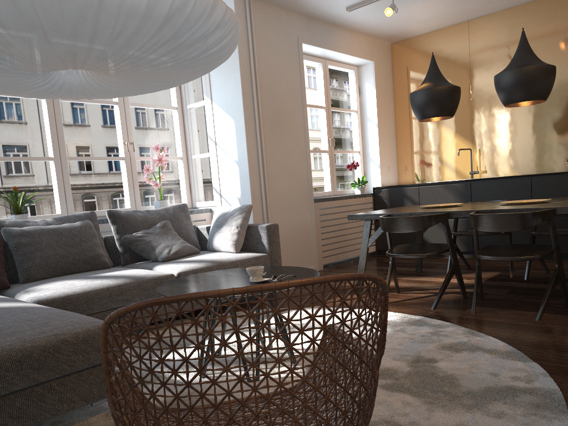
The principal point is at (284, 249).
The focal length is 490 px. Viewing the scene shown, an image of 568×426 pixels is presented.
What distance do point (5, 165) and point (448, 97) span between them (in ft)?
173

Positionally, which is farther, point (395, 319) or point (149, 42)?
point (395, 319)

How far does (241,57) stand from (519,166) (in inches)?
136

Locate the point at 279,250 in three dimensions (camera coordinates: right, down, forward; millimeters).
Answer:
(-36, 5, 4270)

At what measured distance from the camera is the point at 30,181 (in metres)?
48.5

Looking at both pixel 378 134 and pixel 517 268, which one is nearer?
pixel 517 268

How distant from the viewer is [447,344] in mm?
2694

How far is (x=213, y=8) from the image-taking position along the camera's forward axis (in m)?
1.80

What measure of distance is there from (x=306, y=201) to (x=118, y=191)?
49098 millimetres

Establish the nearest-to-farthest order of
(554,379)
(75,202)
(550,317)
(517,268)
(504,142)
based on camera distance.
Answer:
(554,379)
(550,317)
(517,268)
(504,142)
(75,202)

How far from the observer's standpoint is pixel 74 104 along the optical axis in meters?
49.3

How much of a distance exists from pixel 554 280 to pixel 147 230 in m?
3.07

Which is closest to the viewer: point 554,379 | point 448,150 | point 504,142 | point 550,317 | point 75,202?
point 554,379

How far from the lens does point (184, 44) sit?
188cm

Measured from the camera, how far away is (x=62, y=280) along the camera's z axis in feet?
10.7

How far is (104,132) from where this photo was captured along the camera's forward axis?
50305 mm

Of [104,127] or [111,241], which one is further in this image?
[104,127]

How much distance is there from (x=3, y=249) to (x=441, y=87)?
11.3ft

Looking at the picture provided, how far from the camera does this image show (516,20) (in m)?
5.56

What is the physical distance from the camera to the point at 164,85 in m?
2.32

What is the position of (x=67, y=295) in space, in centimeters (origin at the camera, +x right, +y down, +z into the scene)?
(-129, 28, 293)

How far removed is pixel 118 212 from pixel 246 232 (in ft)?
3.59

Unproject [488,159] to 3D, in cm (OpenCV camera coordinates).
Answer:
(249, -110, 598)
